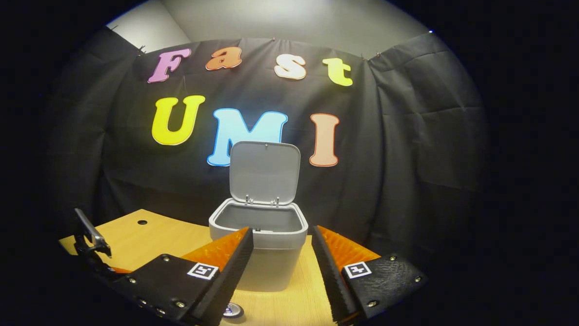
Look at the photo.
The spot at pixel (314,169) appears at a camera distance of 30.5 inches.
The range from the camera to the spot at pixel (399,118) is 28.3 inches.
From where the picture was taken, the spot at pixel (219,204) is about 26.5 inches away.
